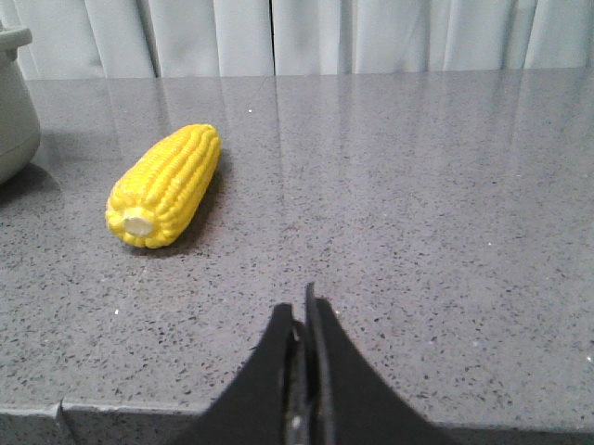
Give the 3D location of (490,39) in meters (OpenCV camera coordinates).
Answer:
(0.298, -0.262, 0.699)

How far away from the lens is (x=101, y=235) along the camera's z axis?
0.316 metres

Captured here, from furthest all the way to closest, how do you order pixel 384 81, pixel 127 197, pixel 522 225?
pixel 384 81 → pixel 522 225 → pixel 127 197

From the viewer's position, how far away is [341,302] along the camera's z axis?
0.795 ft

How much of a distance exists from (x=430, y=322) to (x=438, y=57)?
600mm

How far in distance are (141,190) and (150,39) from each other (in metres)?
0.574

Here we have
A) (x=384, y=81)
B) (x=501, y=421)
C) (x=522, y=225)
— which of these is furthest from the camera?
(x=384, y=81)

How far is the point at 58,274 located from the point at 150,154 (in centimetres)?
10.0

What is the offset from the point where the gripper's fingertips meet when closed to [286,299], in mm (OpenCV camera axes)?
(-7, 15, 129)

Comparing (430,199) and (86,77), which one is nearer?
(430,199)

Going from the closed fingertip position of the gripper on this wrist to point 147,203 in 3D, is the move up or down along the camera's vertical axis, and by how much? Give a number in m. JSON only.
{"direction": "up", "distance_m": 0.037}

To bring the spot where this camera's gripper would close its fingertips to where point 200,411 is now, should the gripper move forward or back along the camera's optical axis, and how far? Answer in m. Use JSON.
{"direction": "forward", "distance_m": 0.070}

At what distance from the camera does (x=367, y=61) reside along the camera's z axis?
2.393 ft

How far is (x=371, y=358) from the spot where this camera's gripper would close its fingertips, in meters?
0.103

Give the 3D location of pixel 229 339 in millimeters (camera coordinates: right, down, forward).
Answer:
(-31, 62, 222)

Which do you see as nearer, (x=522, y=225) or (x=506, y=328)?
(x=506, y=328)

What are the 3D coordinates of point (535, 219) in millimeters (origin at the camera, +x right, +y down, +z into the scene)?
(162, 5, 311)

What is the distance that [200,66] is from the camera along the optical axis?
2.511 feet

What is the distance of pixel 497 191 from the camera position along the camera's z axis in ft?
1.147

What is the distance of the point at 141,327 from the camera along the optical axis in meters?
0.232

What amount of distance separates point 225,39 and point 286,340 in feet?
2.353

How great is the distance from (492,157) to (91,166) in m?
0.365

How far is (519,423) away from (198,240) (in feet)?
0.676

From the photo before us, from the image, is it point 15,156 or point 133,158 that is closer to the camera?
point 15,156

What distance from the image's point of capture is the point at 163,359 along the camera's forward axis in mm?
212

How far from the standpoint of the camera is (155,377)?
0.203m

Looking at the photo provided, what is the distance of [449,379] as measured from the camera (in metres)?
0.196
